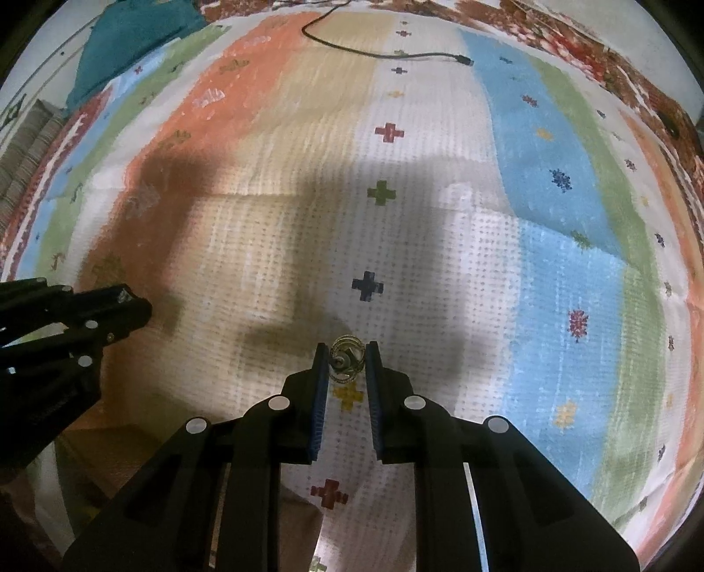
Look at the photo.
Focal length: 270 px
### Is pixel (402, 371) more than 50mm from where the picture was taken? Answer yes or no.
yes

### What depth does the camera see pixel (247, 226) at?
150mm

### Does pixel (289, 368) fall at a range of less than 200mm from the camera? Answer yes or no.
yes

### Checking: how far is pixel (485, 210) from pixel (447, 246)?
37mm

